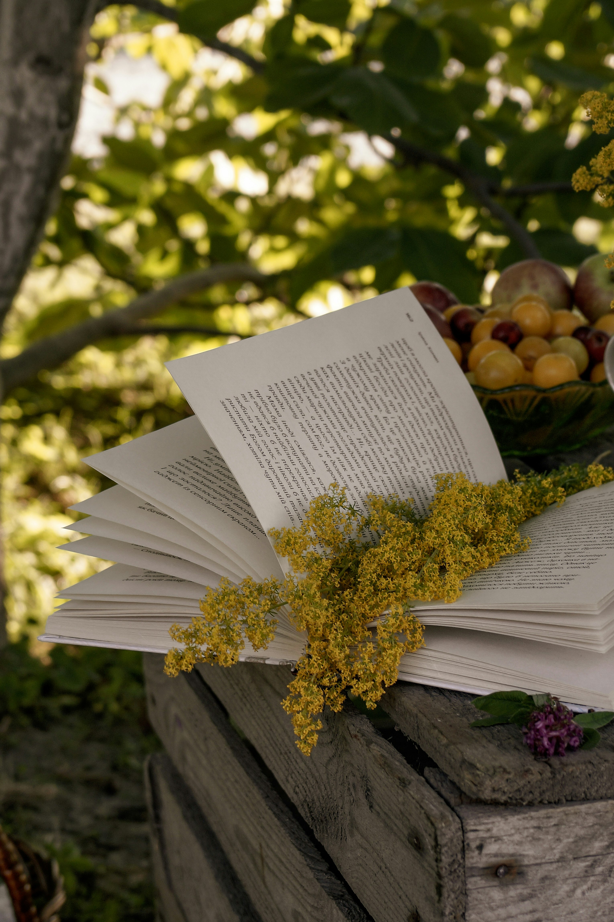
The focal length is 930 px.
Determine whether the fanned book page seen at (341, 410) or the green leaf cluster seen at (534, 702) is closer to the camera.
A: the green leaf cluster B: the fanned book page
A
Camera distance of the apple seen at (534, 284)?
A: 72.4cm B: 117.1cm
A
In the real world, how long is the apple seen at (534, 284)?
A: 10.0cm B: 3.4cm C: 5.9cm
C
